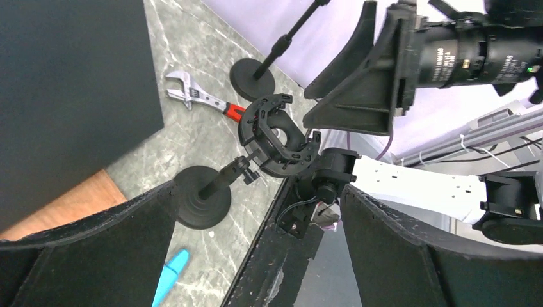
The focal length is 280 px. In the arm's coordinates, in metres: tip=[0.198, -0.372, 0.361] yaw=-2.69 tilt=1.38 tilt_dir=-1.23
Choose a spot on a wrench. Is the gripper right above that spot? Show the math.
Wrench: pixel (193, 94)
Spot straight below the gripper: (156, 253)
Gap right in the image ≈ 0.011 m
Gap up in the image ≈ 0.287 m
Image right, in the arm's axes = (cos(yaw), sin(yaw)) = (cos(-2.69), sin(-2.69)) = (-0.900, -0.436)
Image up, in the arm's axes = (-sin(yaw), cos(yaw)) = (0.436, -0.900)
Move = gap right · image right + gap up · image up = 0.011 · (-0.900, -0.436) + 0.287 · (0.436, -0.900) = (0.115, -0.263) m
New position = tip + move = (0.198, -0.372) + (0.115, -0.263) = (0.313, -0.635) m
Distance to move = √(0.115² + (-0.263)²) = 0.287 m
Lined up (within 0.02 m)? 0.287 ≥ 0.02, so no
